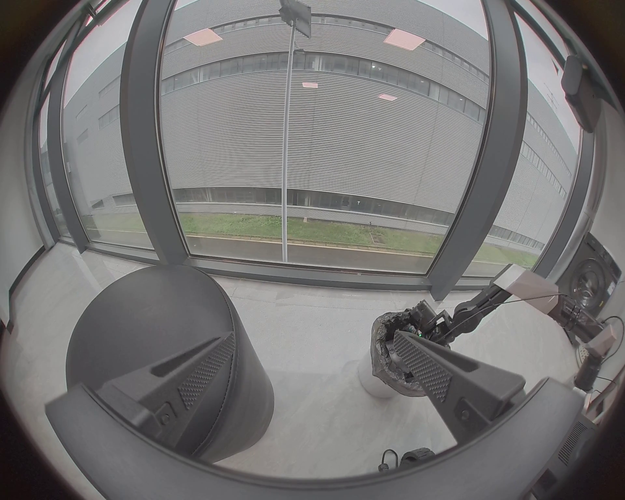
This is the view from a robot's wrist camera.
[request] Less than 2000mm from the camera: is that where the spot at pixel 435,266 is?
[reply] yes
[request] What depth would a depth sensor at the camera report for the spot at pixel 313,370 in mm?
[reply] 514mm
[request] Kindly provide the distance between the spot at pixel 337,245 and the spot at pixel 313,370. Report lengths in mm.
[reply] 539mm
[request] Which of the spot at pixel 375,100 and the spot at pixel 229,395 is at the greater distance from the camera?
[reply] the spot at pixel 375,100
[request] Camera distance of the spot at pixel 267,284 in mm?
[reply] 818mm
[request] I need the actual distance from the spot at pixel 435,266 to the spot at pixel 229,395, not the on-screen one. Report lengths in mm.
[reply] 1040mm
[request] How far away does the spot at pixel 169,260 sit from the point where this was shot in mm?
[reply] 699mm
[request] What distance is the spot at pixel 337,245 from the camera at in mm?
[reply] 804mm
